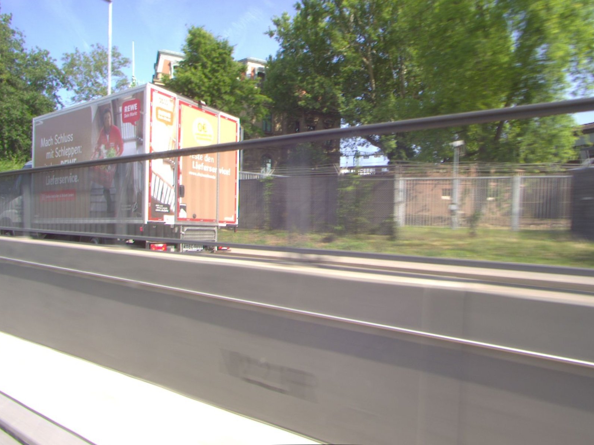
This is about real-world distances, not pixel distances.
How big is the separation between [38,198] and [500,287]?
7.36 m

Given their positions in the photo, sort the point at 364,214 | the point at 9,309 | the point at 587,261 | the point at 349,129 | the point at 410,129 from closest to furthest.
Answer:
the point at 410,129 → the point at 349,129 → the point at 9,309 → the point at 587,261 → the point at 364,214

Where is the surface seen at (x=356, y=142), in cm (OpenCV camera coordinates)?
(43, -54, 259)

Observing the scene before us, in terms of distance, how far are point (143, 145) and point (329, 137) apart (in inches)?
177

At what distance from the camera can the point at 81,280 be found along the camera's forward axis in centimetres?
433

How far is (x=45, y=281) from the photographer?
4866 mm

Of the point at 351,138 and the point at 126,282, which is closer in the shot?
the point at 351,138

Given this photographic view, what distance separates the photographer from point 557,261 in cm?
786

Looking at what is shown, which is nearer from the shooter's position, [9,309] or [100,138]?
[9,309]

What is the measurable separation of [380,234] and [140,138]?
24.1ft

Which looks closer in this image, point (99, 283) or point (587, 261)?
point (99, 283)

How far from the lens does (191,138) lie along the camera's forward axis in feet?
20.8

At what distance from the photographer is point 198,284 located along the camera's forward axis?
3177 mm

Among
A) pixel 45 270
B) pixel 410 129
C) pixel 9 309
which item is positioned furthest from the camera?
pixel 9 309

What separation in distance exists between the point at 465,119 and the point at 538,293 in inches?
186

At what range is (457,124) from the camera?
7.14ft

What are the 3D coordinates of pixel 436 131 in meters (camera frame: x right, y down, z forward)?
(0.89, -0.56, 2.29)

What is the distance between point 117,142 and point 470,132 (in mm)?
6075

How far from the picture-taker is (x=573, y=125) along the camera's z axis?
73.2 inches

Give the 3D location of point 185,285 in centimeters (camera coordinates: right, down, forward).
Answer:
(-98, 54, 329)

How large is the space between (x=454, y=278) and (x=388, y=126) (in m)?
5.46

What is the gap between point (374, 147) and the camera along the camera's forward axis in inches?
97.7

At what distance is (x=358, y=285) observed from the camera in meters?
5.75
